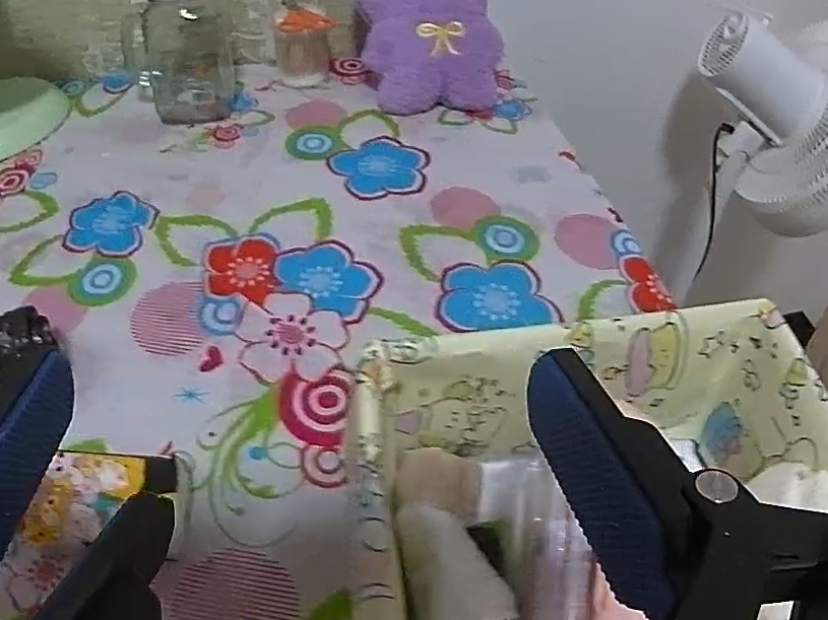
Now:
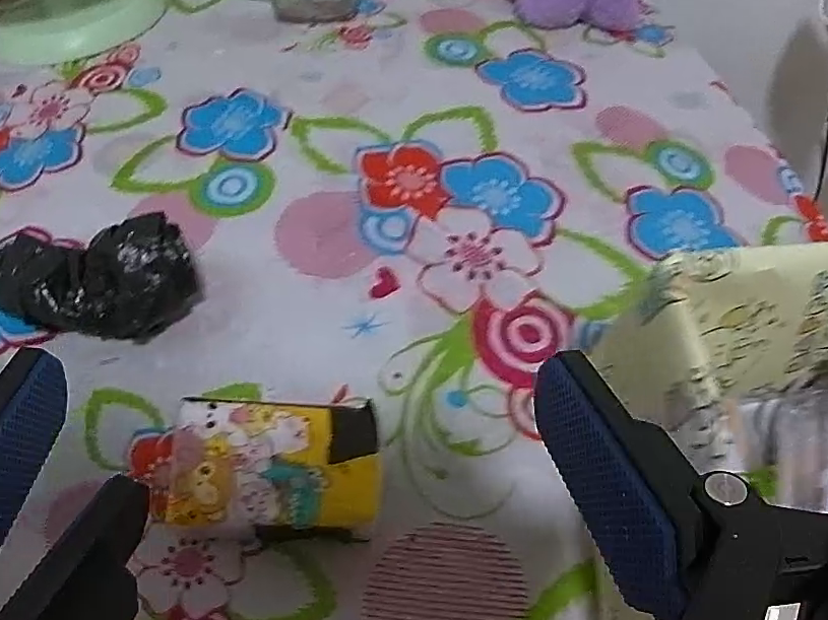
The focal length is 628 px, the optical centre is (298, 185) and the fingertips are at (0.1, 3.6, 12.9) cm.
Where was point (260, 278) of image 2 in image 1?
[115, 356]
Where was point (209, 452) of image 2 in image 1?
[56, 488]
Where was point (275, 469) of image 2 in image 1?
[99, 501]
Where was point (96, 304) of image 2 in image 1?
out of view
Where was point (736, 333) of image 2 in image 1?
[465, 403]
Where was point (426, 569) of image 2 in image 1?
[220, 584]
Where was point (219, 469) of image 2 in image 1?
[61, 501]
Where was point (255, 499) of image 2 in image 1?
[84, 523]
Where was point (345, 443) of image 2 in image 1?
[154, 484]
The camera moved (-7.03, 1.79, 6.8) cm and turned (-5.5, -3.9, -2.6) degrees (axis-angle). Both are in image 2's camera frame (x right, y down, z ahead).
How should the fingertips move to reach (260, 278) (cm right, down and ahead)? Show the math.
Same point in image 1: (115, 356)
Lens distortion: too large to triangulate
Depth by eye ≈ 29.9 cm
Right of the camera = (x - centre x) · depth / focal length = (260 - 298) · 29.9 / 628 = -1.8 cm
Down from the camera = (y - centre y) · depth / focal length = (278 - 185) · 29.9 / 628 = 4.4 cm
From the fingertips = (right, down, depth) - fingertips = (-1.8, 4.4, 29.9) - (0.1, 3.6, 12.9) = (-1.9, 0.8, 17.0) cm
Is that point where the fingertips would close? no
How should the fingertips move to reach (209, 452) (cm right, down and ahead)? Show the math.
Same point in image 1: (56, 488)
Lens distortion: too large to triangulate
Depth by eye ≈ 20.6 cm
Right of the camera ≈ -3.1 cm
Down from the camera ≈ 9.4 cm
From the fingertips = (right, down, depth) - fingertips = (-3.1, 9.4, 20.6) - (0.1, 3.6, 12.9) = (-3.2, 5.8, 7.7) cm
Is that point where the fingertips would close? no
